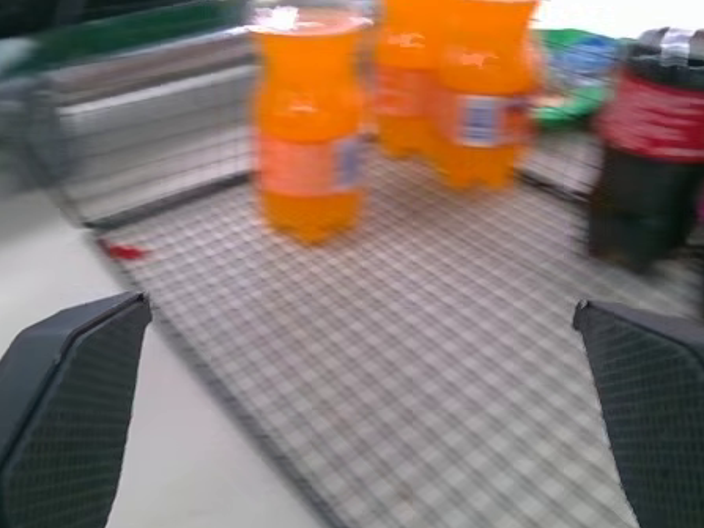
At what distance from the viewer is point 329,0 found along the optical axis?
0.295 metres

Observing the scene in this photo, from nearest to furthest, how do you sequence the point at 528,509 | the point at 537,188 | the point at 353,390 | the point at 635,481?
1. the point at 635,481
2. the point at 528,509
3. the point at 353,390
4. the point at 537,188

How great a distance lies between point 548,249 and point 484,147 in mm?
76

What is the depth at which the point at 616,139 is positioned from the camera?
11.97 inches

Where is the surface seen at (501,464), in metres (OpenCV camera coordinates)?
(0.056, 0.076, 0.236)

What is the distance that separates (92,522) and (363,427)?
0.596ft

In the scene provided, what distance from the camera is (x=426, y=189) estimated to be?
408mm

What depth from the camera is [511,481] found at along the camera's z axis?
0.756 ft

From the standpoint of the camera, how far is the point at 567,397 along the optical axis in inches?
10.40

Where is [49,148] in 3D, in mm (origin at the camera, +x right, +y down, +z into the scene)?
(-201, -77, 397)

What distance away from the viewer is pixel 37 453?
0.060 m

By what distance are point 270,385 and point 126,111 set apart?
301 mm

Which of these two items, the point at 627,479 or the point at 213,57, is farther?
the point at 213,57

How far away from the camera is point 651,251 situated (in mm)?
328

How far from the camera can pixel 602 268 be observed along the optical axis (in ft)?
1.115

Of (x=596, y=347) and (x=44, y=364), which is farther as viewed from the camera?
(x=596, y=347)

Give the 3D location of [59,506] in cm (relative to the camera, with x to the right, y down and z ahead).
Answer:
(-3.2, 2.7, 6.4)

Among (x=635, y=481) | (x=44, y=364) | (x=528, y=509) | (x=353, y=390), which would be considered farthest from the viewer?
(x=353, y=390)

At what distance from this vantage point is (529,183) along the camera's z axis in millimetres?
417

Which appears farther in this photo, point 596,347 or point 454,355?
point 454,355

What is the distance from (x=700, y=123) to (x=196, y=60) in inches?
12.96

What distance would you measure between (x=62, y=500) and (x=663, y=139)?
298 millimetres

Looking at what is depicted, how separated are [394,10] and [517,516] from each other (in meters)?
0.295
